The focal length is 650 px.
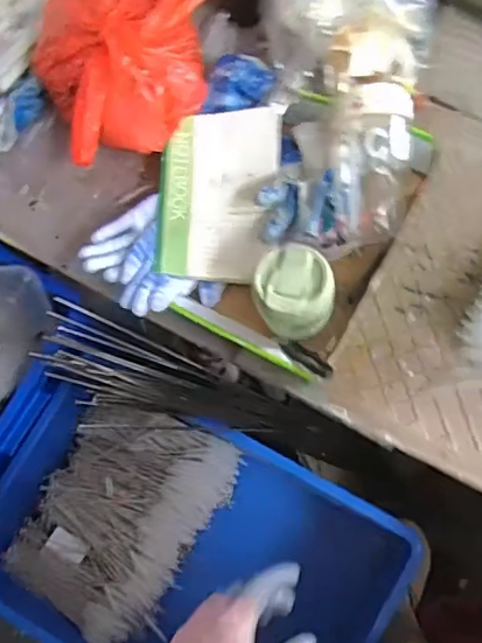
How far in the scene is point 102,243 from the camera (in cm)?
75.9

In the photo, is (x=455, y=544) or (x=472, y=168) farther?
(x=455, y=544)

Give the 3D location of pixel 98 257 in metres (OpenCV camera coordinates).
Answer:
(-0.160, -0.070, 0.742)

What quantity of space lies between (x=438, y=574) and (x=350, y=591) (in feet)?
0.824

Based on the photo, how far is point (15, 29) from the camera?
2.842 feet

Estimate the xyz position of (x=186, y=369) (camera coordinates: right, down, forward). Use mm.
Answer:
(-80, 71, 949)

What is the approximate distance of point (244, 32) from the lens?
858 mm

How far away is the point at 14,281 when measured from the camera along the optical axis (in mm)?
967

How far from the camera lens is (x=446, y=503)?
1240 mm

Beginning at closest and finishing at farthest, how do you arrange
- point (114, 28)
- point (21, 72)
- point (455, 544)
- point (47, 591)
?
point (114, 28), point (21, 72), point (47, 591), point (455, 544)

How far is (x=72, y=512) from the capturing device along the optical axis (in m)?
1.025

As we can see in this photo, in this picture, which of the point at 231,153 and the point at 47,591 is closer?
the point at 231,153

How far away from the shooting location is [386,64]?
2.548ft

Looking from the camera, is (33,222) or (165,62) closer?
(165,62)

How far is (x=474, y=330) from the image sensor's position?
68.2cm

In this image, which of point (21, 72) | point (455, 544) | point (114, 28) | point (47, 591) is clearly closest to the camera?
point (114, 28)

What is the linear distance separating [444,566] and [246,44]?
3.257 feet

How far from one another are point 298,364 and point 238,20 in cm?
44.0

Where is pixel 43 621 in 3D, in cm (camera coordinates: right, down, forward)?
(-30.1, 45.6, 93.9)

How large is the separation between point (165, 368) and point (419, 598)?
0.714 meters

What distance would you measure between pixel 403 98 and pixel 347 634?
0.867 m

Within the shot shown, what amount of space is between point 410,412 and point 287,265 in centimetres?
22.1

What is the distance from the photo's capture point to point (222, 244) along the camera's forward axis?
767mm
